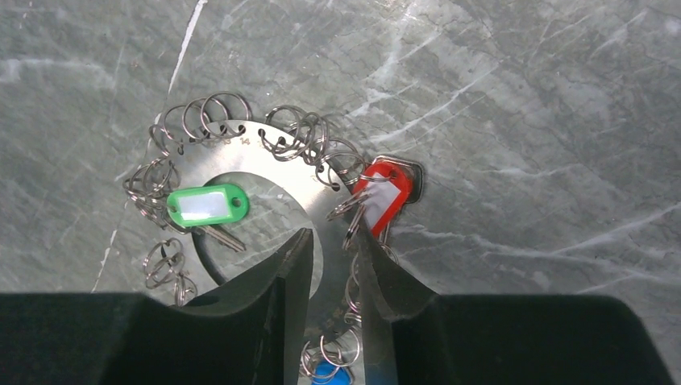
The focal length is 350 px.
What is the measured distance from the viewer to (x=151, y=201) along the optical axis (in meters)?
0.223

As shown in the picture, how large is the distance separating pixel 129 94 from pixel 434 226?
7.25 inches

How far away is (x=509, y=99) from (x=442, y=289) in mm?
91

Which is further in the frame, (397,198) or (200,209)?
(200,209)

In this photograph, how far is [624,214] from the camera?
5.03 inches

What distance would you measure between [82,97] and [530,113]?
249mm

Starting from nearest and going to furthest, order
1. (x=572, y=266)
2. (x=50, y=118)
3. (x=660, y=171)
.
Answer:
(x=660, y=171), (x=572, y=266), (x=50, y=118)

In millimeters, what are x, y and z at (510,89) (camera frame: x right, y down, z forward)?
(64, -39, 129)

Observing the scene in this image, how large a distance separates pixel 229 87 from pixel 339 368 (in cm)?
16.9

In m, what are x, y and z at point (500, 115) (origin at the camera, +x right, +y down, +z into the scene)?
(0.061, -0.030, 0.133)

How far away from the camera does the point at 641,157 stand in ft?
0.394

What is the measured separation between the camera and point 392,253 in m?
0.170

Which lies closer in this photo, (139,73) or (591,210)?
(591,210)

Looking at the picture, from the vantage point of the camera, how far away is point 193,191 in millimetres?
197

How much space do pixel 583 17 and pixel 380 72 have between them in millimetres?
72

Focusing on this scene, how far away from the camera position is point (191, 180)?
7.89 inches

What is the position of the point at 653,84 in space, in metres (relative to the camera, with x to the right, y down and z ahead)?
(0.104, -0.036, 0.112)

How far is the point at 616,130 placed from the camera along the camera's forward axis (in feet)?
0.395

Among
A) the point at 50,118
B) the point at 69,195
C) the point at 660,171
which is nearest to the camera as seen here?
the point at 660,171

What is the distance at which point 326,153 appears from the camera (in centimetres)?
16.5

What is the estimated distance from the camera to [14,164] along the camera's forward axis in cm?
26.8

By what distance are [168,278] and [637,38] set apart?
10.88 inches

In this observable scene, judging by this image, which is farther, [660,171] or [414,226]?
[414,226]
